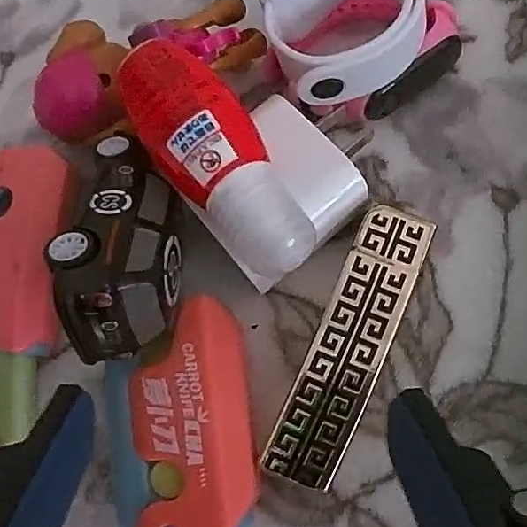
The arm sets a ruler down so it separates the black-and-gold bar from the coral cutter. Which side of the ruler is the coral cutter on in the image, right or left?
left

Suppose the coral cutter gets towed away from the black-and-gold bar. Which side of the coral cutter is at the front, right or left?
left

